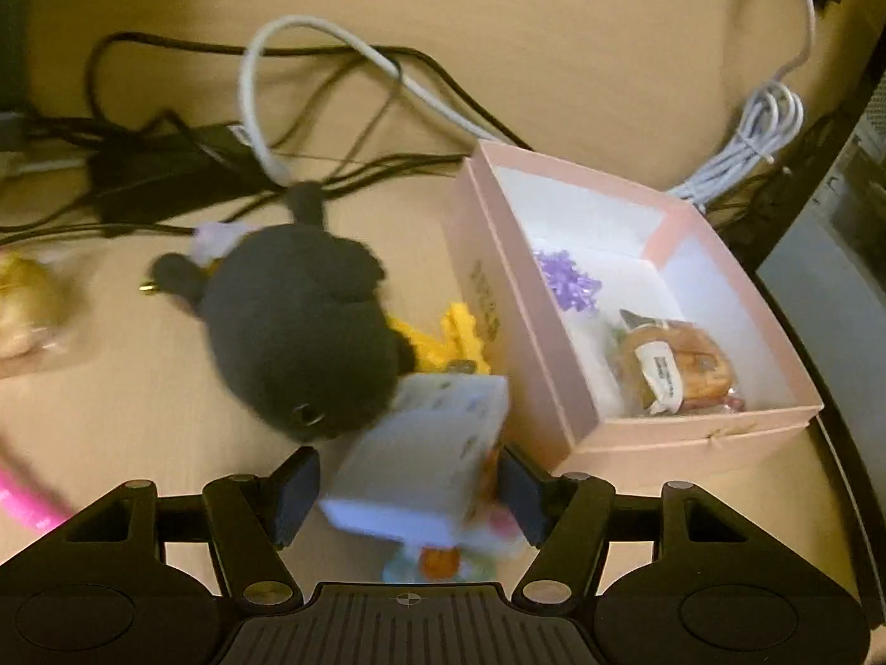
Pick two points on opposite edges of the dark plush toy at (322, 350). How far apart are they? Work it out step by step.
Real size ~ 8.2 cm
Opposite edges: (243, 238), (372, 421)
Size in the image = sqrt((372 - 243)**2 + (421 - 238)**2) = 224 px
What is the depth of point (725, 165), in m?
0.319
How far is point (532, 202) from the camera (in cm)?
29.8
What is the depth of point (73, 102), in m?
0.238
